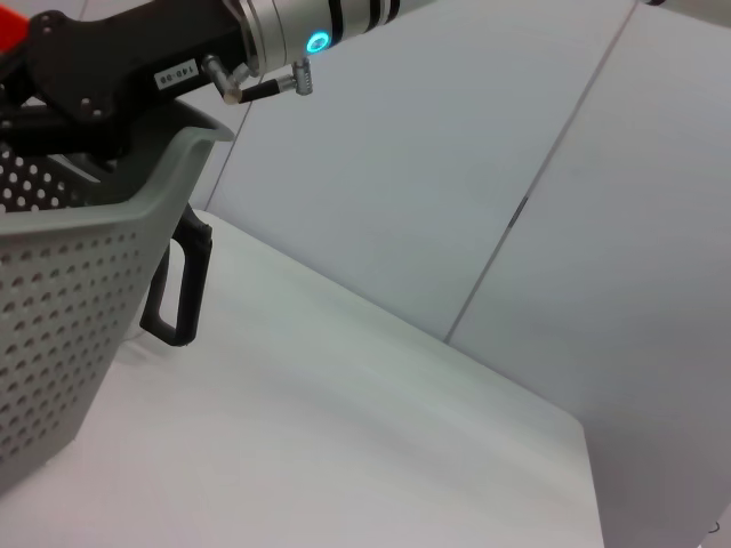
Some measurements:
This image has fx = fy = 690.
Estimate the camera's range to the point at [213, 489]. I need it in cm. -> 40.8 cm
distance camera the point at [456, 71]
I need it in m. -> 0.883 m
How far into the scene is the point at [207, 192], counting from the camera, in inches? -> 39.3 in
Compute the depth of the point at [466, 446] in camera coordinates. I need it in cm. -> 64.0 cm
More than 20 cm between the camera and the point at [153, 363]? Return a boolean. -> True
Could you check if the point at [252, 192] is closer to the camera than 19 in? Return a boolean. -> False
